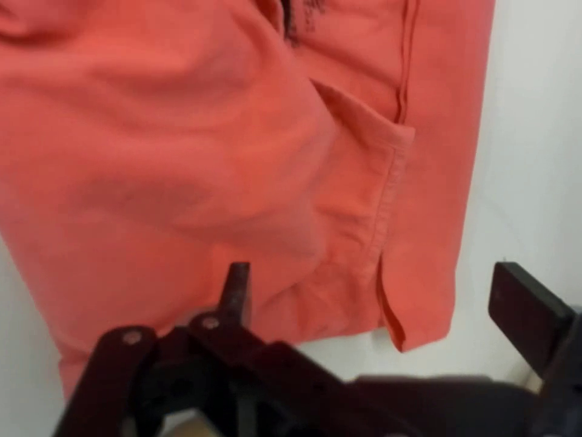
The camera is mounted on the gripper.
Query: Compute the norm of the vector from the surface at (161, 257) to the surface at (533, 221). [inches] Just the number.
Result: 9.9
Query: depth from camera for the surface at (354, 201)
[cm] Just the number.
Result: 24.6
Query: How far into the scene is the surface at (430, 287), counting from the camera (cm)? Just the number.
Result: 28.4
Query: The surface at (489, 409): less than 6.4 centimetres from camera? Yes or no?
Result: No
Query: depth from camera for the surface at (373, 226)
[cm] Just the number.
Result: 25.4
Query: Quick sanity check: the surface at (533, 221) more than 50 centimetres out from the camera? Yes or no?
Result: No
